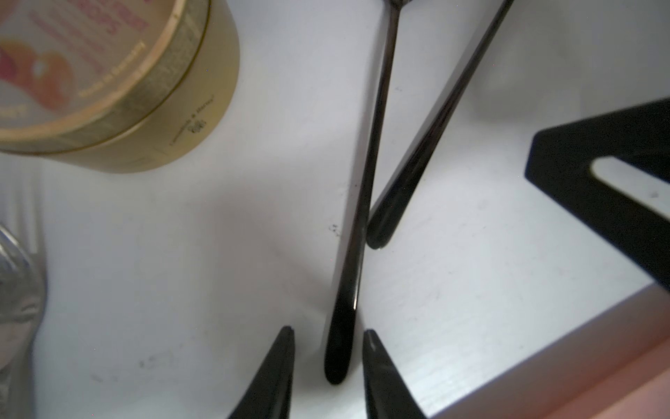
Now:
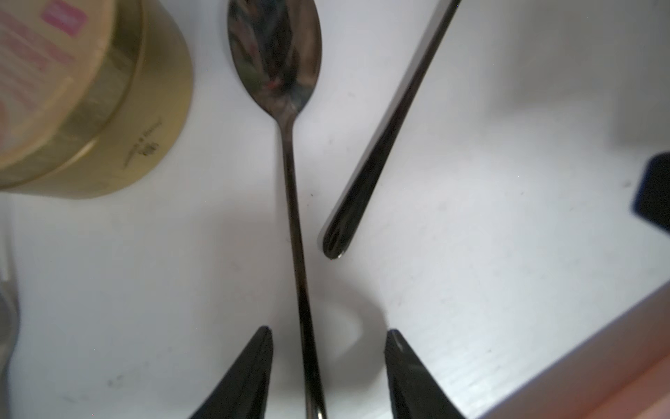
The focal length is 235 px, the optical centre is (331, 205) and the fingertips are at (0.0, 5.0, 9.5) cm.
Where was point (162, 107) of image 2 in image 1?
[216, 84]
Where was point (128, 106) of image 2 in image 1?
[190, 79]
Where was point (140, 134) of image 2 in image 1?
[194, 111]
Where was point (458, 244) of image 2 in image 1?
[495, 242]
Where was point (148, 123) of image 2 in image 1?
[202, 100]
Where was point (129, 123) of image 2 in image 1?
[186, 98]
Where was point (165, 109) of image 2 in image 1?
[218, 86]
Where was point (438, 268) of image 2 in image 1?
[476, 264]
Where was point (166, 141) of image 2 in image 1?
[212, 120]
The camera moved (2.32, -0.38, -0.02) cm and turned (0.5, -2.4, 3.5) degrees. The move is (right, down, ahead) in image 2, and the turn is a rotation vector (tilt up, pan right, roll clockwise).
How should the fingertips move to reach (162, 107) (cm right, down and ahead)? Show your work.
In image 1: (216, 84)
Lens distortion: small
With the camera's turn undone = (216, 84) rotated by (-0.5, 2.4, -3.5) degrees = (222, 96)
Shift in x = 222 - 162 = 60 px
Pixels from centre = 222 - 331 = -109 px
Depth = (focal length × move right - pixels from centre × move ahead) / shift = (235 × 2.32 - (-109) × (-0.02)) / 60 = (545.2 - 2.18) / 60 = 543.02 / 60 = 9.1 cm
Right of the camera ≈ -6.5 cm
Down from the camera ≈ -3.5 cm
From the fingertips = (right, down, depth) - fingertips = (-6.5, -3.5, 9.1) - (0.0, 5.0, 9.5) = (-6.5, -8.5, -0.4) cm
Would closing now pinch that exact spot? no
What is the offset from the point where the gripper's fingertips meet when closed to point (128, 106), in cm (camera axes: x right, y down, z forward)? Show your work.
In image 1: (190, 79)
Lens distortion: small
With the camera's turn undone = (190, 79) rotated by (-0.5, 2.4, -3.5) degrees = (197, 93)
Shift in x = 197 - 128 = 69 px
Pixels from centre = 197 - 331 = -134 px
Depth = (focal length × move right - pixels from centre × move ahead) / shift = (235 × 2.32 - (-134) × (-0.02)) / 69 = (545.2 - 2.68) / 69 = 542.52 / 69 = 7.9 cm
Right of the camera ≈ -6.8 cm
Down from the camera ≈ -3.1 cm
From the fingertips = (right, down, depth) - fingertips = (-6.8, -3.1, 7.9) - (0.0, 5.0, 9.5) = (-6.8, -8.1, -1.6) cm
Would closing now pinch that exact spot? no
